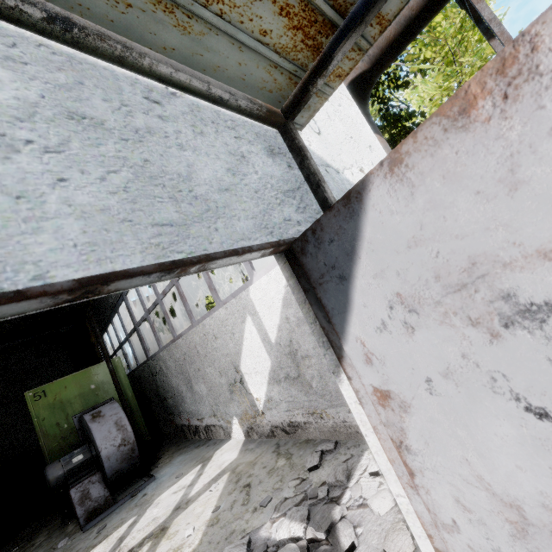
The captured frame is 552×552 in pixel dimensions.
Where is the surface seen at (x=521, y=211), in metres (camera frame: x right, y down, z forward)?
(0.57, -0.15, 0.64)

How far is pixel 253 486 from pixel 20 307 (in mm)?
4283

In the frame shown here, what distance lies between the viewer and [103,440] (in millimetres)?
5680

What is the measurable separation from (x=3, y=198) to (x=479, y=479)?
64.1 inches

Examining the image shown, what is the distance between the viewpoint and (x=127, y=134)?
102 cm

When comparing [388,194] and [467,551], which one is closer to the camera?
[388,194]

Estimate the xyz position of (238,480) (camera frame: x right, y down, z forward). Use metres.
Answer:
(-0.57, 3.11, 4.19)

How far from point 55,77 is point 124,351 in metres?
12.1

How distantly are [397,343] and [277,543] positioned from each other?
2.84 m

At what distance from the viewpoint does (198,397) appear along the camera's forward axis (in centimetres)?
695

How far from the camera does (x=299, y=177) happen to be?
1.63m

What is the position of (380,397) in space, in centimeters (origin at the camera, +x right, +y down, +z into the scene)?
(43, 50, 114)

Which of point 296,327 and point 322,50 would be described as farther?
point 296,327

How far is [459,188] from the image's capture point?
0.72 metres

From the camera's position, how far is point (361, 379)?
1.20 metres

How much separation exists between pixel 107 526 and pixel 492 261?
7042 mm

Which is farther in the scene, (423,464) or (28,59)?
(423,464)

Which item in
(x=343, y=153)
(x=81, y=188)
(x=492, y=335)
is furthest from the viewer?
(x=343, y=153)

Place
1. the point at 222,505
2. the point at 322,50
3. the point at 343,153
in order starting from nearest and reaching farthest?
the point at 322,50 → the point at 343,153 → the point at 222,505

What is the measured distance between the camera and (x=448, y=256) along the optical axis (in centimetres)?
79

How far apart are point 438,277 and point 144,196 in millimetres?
988

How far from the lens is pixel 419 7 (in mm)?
3754

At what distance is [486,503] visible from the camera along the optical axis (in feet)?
2.99
